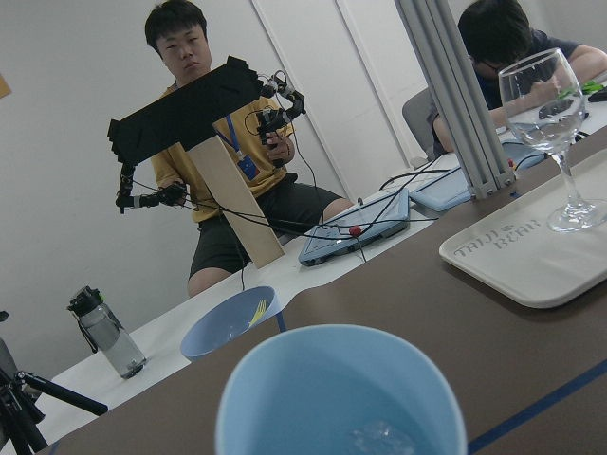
A string stretched from the point at (16, 85) to the point at (572, 170) would measure 2495 millimetres.
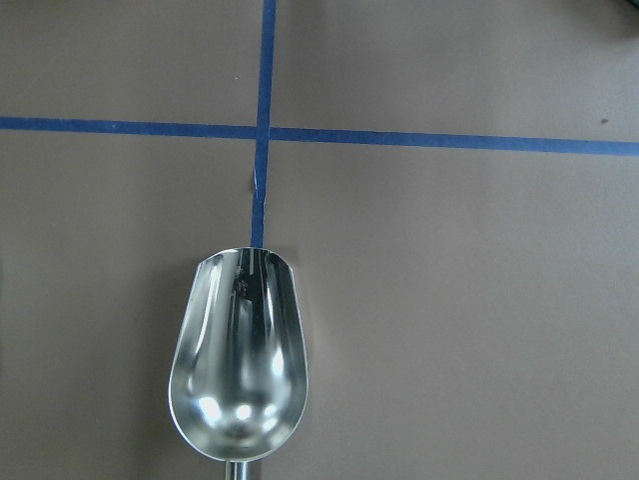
A string stretched from the point at (99, 413) to the point at (272, 217) would measure 210 millimetres.
